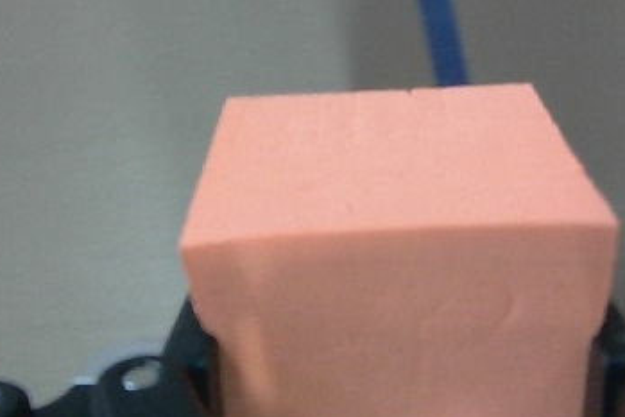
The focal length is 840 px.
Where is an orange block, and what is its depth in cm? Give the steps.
Position in the image: (398, 255)
Endpoints: (196, 306), (604, 306)
Size in the image = 604 - 196 = 408 px
True size ≈ 6.0 cm
Depth = focal length * true size / size in the image = 840 * 6.0 / 408 = 12.4 cm
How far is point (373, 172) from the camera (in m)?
0.136
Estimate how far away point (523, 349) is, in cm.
12.5
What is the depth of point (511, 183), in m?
0.131
